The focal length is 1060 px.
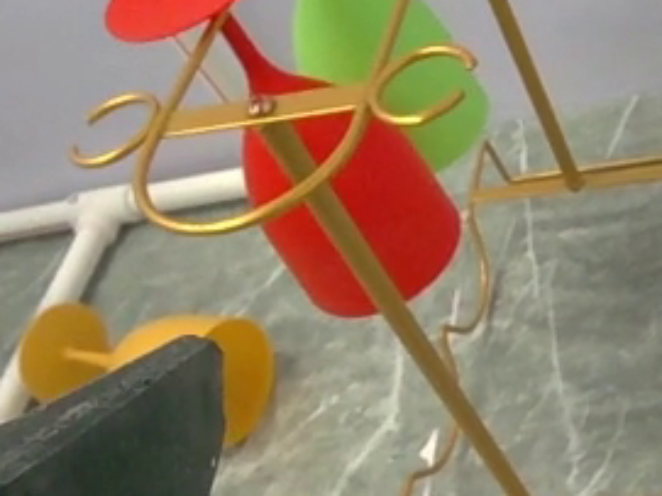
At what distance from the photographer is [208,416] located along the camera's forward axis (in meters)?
0.153

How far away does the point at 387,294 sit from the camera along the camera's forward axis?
0.417m

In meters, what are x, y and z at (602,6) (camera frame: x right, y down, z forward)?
(0.192, -0.172, 0.731)

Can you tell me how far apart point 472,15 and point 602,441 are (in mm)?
327

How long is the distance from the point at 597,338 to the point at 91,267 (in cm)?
46.3

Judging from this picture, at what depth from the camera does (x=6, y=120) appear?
3.152 feet

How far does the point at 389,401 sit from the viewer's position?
2.288ft

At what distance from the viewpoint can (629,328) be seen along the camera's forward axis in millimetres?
639

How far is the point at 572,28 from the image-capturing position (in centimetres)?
75.1

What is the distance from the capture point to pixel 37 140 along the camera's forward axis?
0.970m

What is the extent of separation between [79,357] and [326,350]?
0.187m

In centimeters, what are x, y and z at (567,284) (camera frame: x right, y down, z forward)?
(15.7, 2.4, 68.7)

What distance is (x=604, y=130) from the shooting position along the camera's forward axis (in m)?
0.764

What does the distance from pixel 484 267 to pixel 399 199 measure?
0.265 meters

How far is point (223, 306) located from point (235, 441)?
0.433 ft

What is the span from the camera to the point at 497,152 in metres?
0.804

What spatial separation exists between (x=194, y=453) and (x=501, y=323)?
56.1cm

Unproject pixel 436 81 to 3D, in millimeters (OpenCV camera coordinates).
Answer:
(51, -80, 509)
